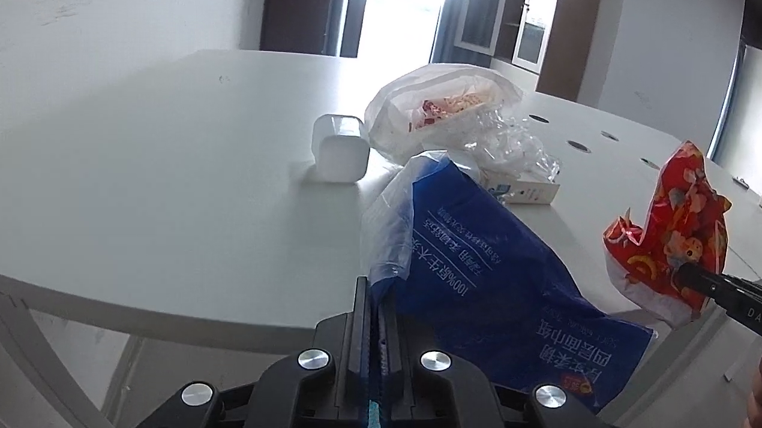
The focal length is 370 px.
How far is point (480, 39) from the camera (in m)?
3.188
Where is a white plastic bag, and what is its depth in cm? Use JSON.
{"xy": [440, 104], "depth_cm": 43.5}
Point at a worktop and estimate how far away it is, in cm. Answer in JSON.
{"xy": [127, 187], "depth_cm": 32.8}
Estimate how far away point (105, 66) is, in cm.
63.7
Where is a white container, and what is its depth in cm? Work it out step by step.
Location: (341, 154)
Endpoints: (337, 182), (343, 115)
Size in the image = √((343 − 337)² + (182 − 115)²) = 67 px
Real size ≈ 7.7 cm
Depth = focal length × real size ÷ size in the image = 370 × 7.7 ÷ 67 = 42.5 cm
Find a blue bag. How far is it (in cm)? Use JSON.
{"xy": [494, 278], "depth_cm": 13.4}
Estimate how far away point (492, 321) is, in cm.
13.4
